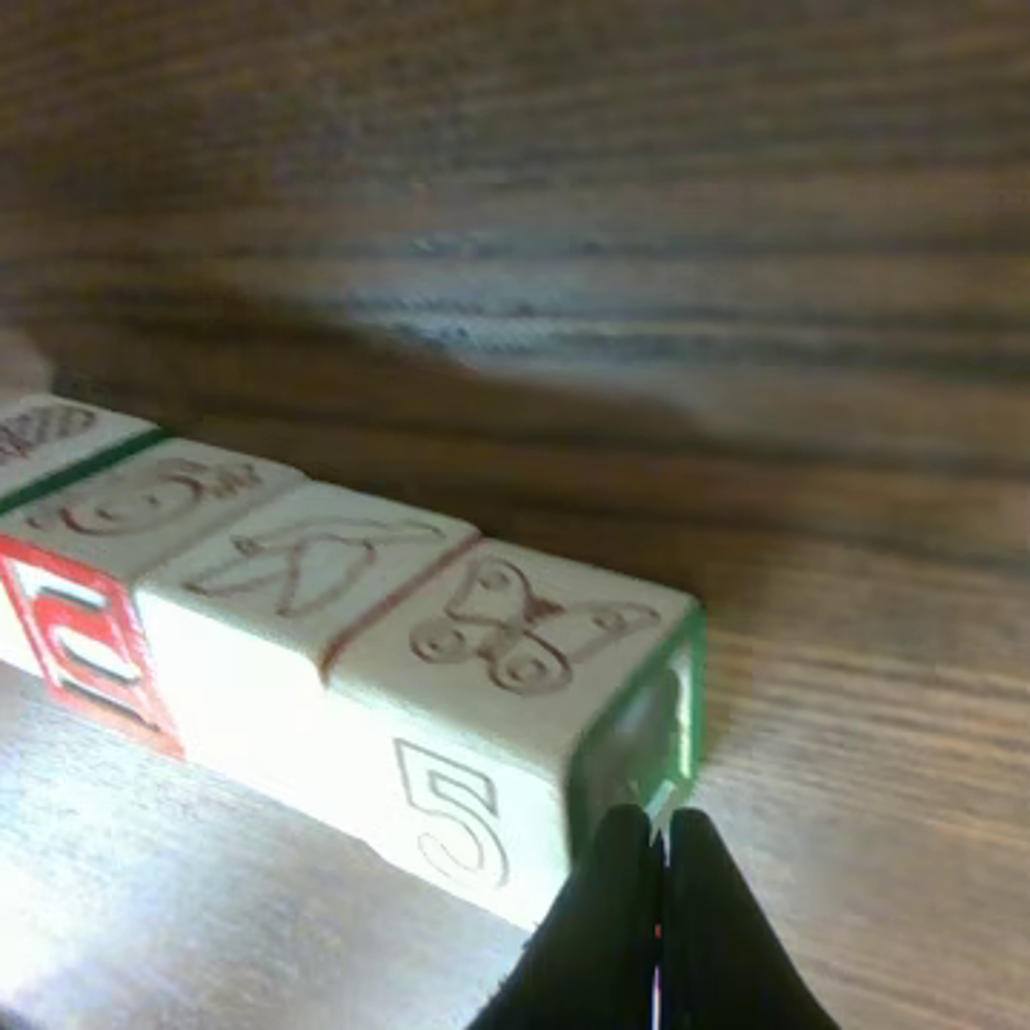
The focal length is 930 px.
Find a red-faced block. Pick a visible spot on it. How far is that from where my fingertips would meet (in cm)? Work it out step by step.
Where the fingertips would meet: pixel (650, 853), depth ~ 9.5 cm
Red-faced block: pixel (84, 542), depth ~ 11.6 cm
Forward = object depth - fingertip depth = 11.6 - 9.5 = 2.1 cm
Right of the fingertips ~ -7.1 cm
Down from the fingertips ~ -3.1 cm
Total distance = sqrt(forward**2 + right**2 + down**2) = sqrt(2.1**2 + (-7.1)**2 + (-3.1)**2) = 8.0 cm
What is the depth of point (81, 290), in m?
0.138
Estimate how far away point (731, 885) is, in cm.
7.4
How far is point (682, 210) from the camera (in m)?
0.087
